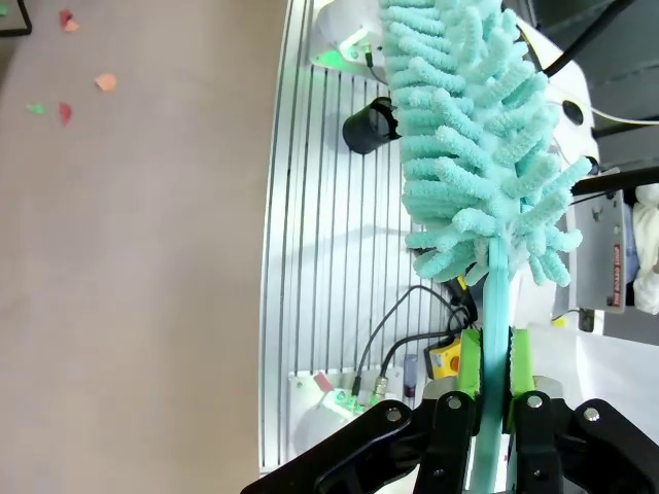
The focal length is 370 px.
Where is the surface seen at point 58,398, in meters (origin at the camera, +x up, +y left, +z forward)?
(-0.149, 0.314, 0.317)

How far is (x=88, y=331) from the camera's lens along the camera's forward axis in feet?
1.162

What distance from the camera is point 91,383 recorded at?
0.347 m

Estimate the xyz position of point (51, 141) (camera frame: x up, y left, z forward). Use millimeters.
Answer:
(151, 345, 338)

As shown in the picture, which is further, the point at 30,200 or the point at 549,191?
the point at 30,200

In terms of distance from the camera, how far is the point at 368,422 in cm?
10.2

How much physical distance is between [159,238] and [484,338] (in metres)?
0.410

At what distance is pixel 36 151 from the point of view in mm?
325

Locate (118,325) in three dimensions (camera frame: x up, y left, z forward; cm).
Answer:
(-6.9, 25.5, 38.1)

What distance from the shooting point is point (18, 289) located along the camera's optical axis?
30.3 centimetres

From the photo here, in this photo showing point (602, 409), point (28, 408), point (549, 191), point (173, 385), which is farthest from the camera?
point (173, 385)

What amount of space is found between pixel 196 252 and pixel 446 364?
417mm

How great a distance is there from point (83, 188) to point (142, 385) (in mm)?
246

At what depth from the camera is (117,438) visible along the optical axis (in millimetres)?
355

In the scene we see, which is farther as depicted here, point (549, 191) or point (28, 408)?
point (28, 408)

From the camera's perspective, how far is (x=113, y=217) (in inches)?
15.35

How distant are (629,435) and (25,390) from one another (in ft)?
1.606

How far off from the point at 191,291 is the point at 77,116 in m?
0.274

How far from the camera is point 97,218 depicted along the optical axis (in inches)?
14.80

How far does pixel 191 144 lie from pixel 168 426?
1.214ft

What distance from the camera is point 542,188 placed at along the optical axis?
0.438 ft

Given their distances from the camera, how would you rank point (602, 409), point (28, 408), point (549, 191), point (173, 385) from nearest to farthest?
point (602, 409)
point (549, 191)
point (28, 408)
point (173, 385)

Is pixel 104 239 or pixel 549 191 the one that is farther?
pixel 104 239
